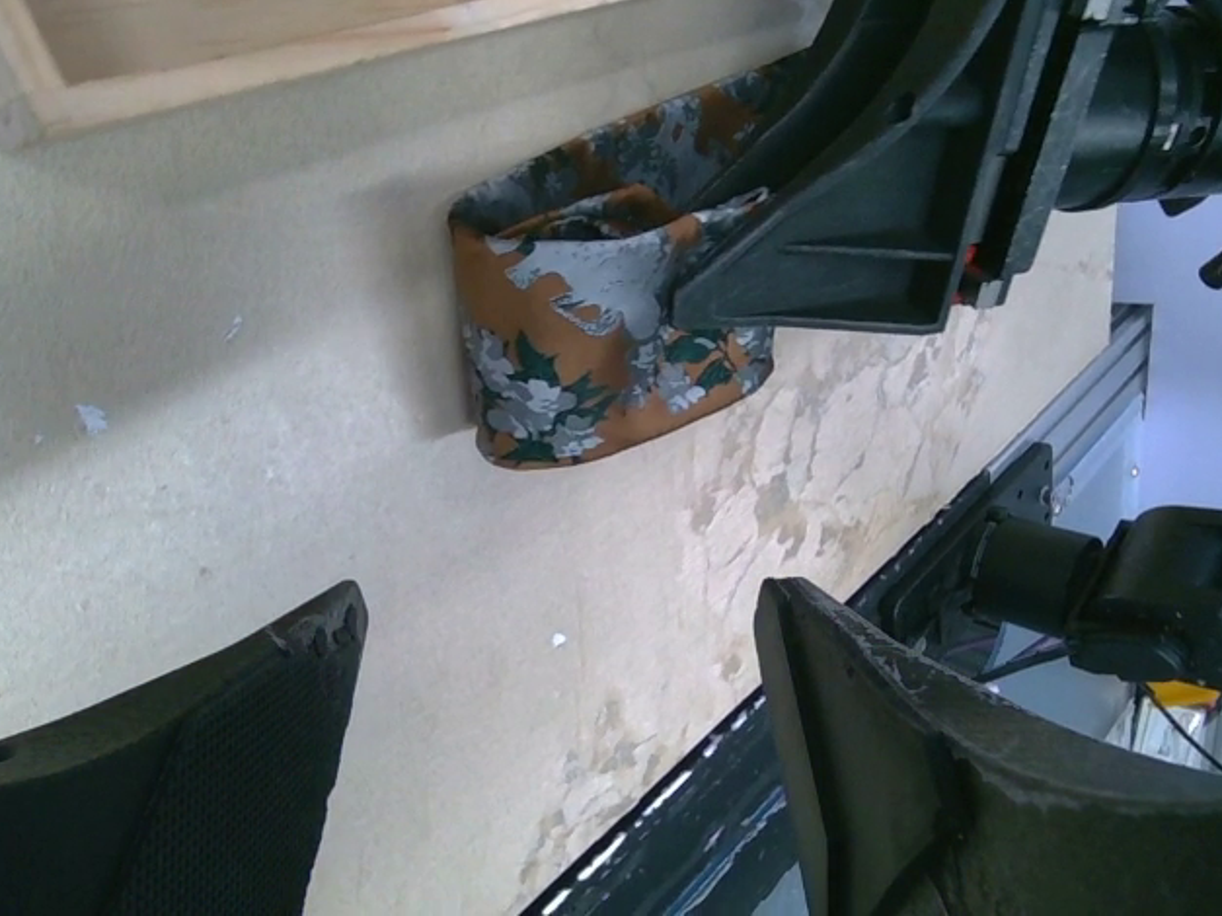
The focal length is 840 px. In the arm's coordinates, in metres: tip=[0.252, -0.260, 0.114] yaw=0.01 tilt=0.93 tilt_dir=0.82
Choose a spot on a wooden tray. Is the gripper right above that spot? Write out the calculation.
Wooden tray: pixel (82, 53)
Spot straight below the gripper: (323, 487)
Gap right in the image ~ -0.047 m
Gap up in the image ~ 0.099 m
Image right, in the arm's axes = (cos(yaw), sin(yaw)) = (cos(0.01), sin(0.01)) = (1.000, 0.010)
Image up, in the arm's axes = (-sin(yaw), cos(yaw)) = (-0.010, 1.000)
Move = gap right * image right + gap up * image up = -0.047 * (1.000, 0.010) + 0.099 * (-0.010, 1.000) = (-0.048, 0.099) m
Goal = tip + move = (0.252, -0.260) + (-0.048, 0.099) = (0.204, -0.161) m
Length of the move = sqrt((-0.048)**2 + 0.099**2) = 0.110 m
Lined up (within 0.02 m)? 0.110 >= 0.02, so no
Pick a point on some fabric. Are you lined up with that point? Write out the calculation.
Fabric: pixel (616, 219)
Spot straight below the gripper: (323, 487)
Gap right in the image ~ 0.075 m
Gap up in the image ~ 0.071 m
Image right, in the arm's axes = (cos(yaw), sin(yaw)) = (cos(0.01), sin(0.01)) = (1.000, 0.010)
Image up, in the arm's axes = (-sin(yaw), cos(yaw)) = (-0.010, 1.000)
Move = gap right * image right + gap up * image up = 0.075 * (1.000, 0.010) + 0.071 * (-0.010, 1.000) = (0.074, 0.072) m
Goal = tip + move = (0.252, -0.260) + (0.074, 0.072) = (0.326, -0.188) m
Length of the move = sqrt(0.074**2 + 0.072**2) = 0.103 m
Lined up (within 0.02 m)? 0.103 >= 0.02, so no
